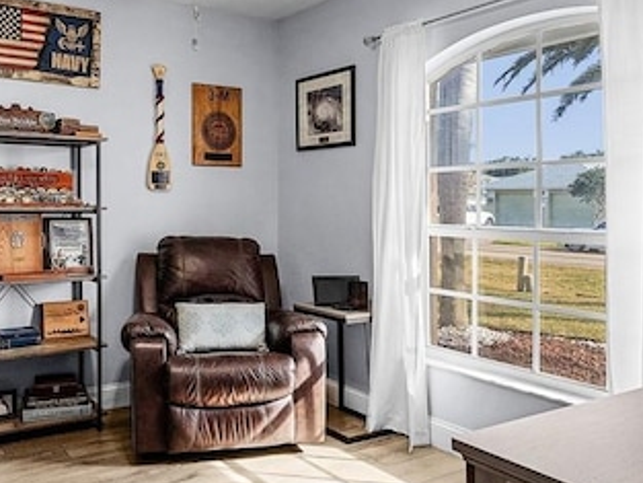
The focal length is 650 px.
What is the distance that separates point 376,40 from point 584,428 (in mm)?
2944

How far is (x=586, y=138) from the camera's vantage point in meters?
2.92

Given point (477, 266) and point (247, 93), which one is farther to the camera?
point (247, 93)

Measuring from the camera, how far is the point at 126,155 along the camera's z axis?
3.93 metres

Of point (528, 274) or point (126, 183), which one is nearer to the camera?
point (528, 274)

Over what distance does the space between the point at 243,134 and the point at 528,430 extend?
3537 mm

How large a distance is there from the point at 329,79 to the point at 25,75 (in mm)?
1816

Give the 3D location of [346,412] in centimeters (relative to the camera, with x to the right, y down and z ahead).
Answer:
(13, 100, 401)

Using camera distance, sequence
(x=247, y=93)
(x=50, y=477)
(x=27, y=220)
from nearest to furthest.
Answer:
1. (x=50, y=477)
2. (x=27, y=220)
3. (x=247, y=93)

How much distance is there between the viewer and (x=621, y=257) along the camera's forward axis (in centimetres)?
261

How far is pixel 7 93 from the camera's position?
3.48m

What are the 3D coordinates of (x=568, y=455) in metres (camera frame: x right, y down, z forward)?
(0.35, 0.31, 1.02)

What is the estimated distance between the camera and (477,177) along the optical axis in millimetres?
3391

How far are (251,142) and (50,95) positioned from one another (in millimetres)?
1374

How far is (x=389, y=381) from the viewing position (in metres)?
3.59

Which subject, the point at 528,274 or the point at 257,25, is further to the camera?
the point at 257,25

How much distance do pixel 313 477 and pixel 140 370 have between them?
93cm

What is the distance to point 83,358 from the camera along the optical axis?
148 inches

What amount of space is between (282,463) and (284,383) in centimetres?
37

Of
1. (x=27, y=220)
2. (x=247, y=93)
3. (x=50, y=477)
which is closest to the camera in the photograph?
(x=50, y=477)

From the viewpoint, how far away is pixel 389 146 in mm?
3516

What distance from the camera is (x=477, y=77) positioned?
336cm

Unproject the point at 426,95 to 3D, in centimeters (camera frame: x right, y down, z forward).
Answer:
(54, -77, 343)
